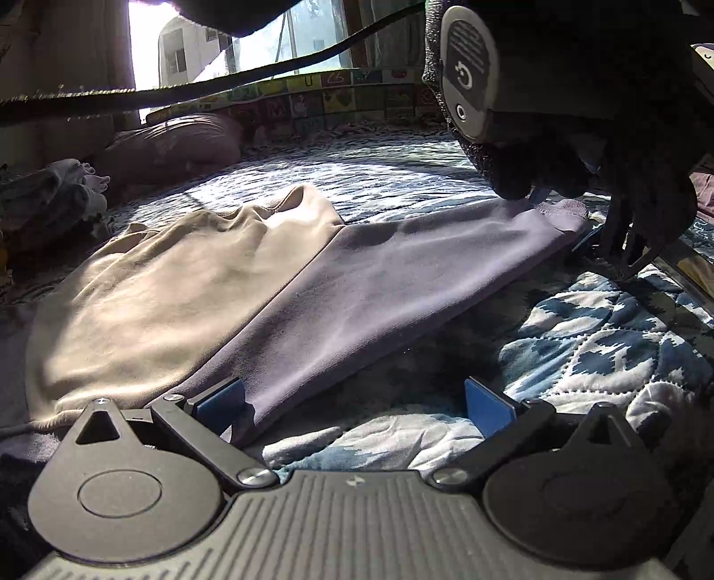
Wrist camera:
Question: Straight-line distance, the spot at pixel column 305, row 39 to the blue-and-white quilted bedspread at column 603, row 339?
Answer: 1964mm

Question: what's the real distance the spot at pixel column 461, row 256 to the spot at pixel column 586, row 292
Answer: 89mm

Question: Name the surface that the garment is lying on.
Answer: A quilted bedspread

Question: Camera distance of the spot at pixel column 324, row 76?
Answer: 1465mm

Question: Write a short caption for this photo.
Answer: A two-tone garment lies spread out in the sunlight as robotic grippers work around it.

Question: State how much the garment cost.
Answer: Can't tell from the photo

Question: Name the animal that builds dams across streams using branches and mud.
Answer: The beaver

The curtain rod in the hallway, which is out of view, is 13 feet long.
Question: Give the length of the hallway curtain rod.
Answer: 13 feet

Question: Between the spot at pixel column 399, row 84 and the spot at pixel column 81, row 325, what's the distance?
Answer: 1863mm

